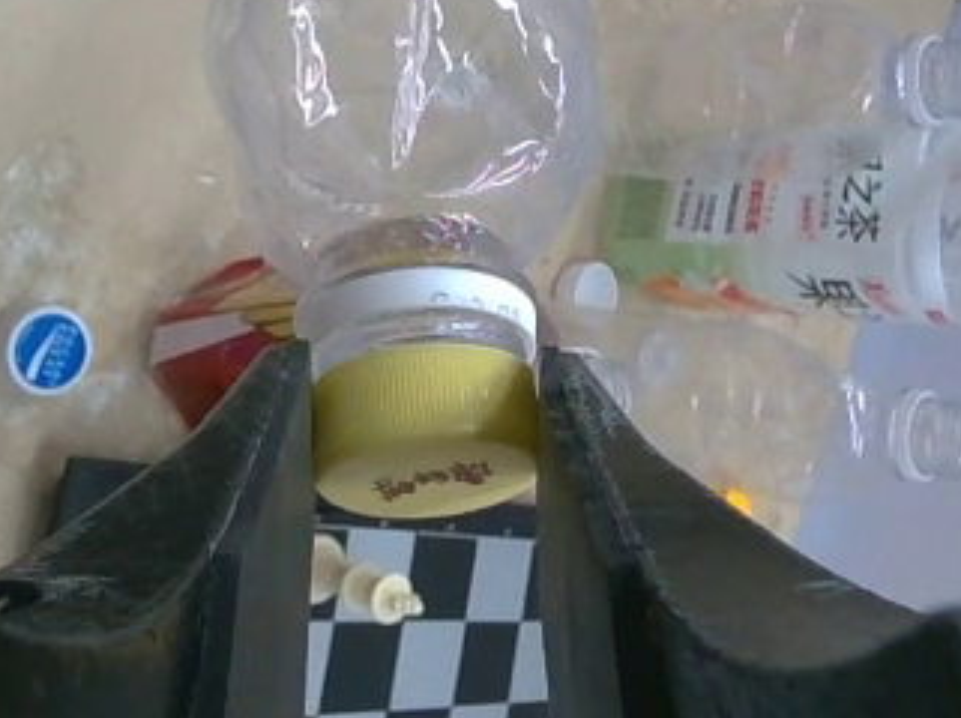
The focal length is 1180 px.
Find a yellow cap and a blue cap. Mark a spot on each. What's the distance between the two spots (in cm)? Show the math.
Yellow cap: pixel (420, 426), depth: about 13.7 cm
Blue cap: pixel (46, 354), depth: about 37.9 cm
Offset in the image plane: about 12.6 cm
Depth offset = 37.9 - 13.7 = 24.2 cm
Straight-line distance = sqrt(offset in the image plane^2 + depth offset^2) = sqrt(12.6^2 + 24.2^2) = 27.3 cm
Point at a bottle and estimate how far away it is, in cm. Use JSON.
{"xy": [399, 10], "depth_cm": 15.8}
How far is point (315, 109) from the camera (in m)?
0.15
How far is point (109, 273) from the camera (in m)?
0.41
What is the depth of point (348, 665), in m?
0.46
